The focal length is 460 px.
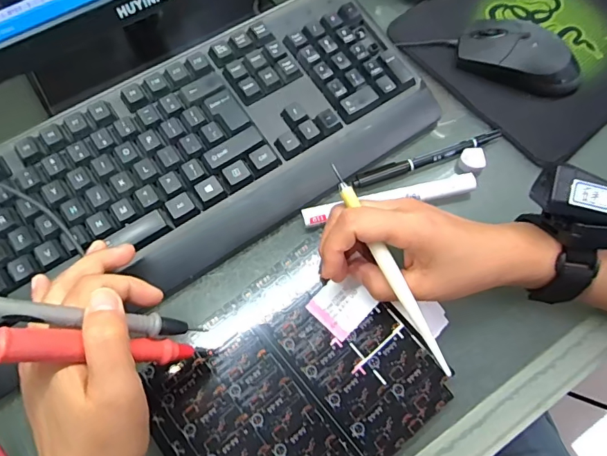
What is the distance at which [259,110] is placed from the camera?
14.83 inches

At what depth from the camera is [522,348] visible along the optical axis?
1.108ft

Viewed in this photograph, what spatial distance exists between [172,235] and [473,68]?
31.3cm

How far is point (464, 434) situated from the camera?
12.54 inches

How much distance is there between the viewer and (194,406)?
0.31 metres

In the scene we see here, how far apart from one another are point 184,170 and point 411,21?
27.2 centimetres

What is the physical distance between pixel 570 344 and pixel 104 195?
364 millimetres

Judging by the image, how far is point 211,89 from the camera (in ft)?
1.23

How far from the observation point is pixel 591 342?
0.35 metres

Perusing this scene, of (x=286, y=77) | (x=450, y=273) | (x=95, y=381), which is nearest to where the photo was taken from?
(x=95, y=381)

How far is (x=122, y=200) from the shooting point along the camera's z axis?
13.56 inches

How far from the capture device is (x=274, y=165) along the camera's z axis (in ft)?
1.20

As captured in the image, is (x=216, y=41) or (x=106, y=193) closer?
(x=106, y=193)

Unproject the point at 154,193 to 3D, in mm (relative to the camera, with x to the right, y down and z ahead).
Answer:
(-110, -25, 346)

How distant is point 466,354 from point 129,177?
28.1cm

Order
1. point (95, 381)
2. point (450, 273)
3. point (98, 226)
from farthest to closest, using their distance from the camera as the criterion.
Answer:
point (98, 226), point (450, 273), point (95, 381)

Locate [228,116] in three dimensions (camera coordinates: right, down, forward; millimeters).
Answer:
(-59, -89, 370)

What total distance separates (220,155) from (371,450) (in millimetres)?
236

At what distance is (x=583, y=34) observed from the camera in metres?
0.46

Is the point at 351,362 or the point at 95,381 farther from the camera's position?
the point at 351,362

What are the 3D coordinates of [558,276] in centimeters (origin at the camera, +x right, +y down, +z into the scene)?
(17.1, 3.3, 30.5)

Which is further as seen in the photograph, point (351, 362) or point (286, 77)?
point (286, 77)

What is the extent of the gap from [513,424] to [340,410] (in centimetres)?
12.5
